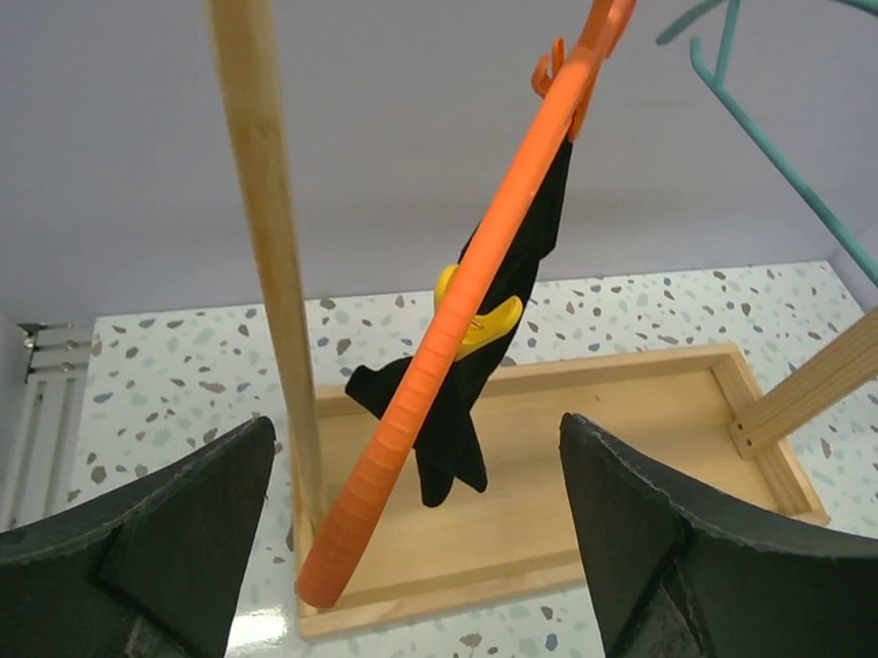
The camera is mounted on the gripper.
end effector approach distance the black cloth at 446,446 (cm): 6.9
